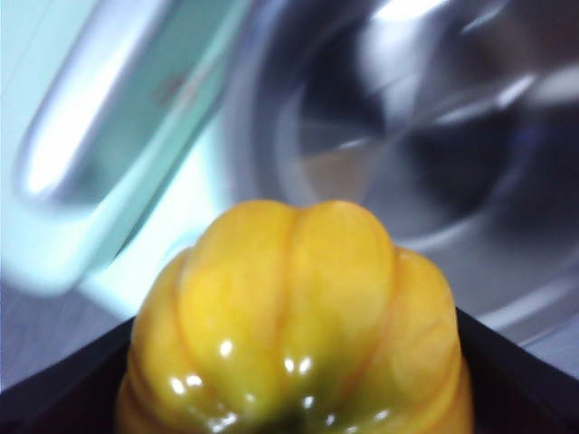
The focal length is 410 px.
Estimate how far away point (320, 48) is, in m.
0.200
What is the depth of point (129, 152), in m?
0.184
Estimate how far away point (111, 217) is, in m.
0.198
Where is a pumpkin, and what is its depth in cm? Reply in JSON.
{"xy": [298, 316], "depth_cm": 7.5}
